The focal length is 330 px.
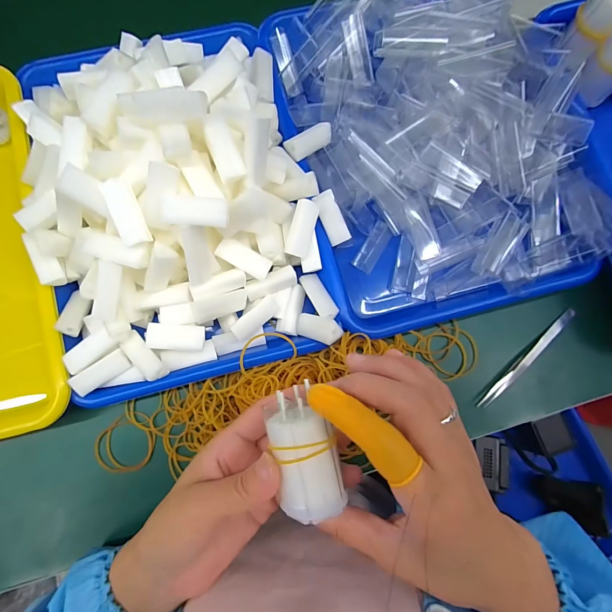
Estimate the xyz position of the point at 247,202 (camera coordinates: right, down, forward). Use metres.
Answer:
(-0.043, -0.074, 0.240)

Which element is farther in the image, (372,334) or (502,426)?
(502,426)

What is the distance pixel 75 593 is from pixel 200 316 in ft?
0.680

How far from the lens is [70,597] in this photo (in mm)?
199

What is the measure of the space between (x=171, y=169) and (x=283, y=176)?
91 millimetres

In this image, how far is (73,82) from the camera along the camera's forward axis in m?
0.236

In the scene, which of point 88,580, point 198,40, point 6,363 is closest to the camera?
point 88,580

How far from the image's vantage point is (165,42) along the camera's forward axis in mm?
300

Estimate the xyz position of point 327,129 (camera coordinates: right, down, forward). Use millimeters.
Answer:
(18, -159, 312)

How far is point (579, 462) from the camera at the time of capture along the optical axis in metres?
0.592

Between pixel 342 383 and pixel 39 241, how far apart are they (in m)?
0.248

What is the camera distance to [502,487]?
0.491m

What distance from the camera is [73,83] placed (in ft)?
0.774

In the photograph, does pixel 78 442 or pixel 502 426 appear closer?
pixel 78 442

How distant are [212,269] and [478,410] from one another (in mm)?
277

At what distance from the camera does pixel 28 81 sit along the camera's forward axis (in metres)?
0.304

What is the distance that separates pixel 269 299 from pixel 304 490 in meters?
0.154

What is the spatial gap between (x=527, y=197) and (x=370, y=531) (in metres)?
0.317

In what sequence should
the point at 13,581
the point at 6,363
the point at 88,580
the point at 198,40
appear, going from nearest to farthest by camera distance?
the point at 88,580 → the point at 13,581 → the point at 198,40 → the point at 6,363

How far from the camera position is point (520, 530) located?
20.6cm

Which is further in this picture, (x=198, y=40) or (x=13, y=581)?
(x=198, y=40)

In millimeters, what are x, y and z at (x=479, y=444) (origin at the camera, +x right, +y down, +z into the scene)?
(260, 211, 520)

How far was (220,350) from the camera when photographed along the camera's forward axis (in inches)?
11.35
